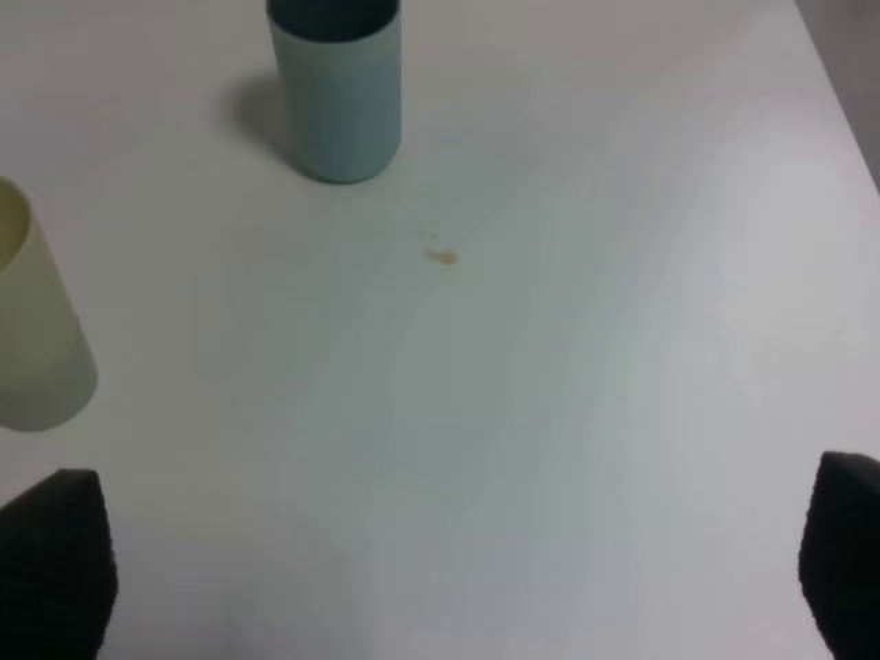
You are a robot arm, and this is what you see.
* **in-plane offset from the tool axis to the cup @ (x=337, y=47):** Left 4.4 cm, up 4.3 cm
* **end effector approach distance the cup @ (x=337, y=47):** 33.6 cm
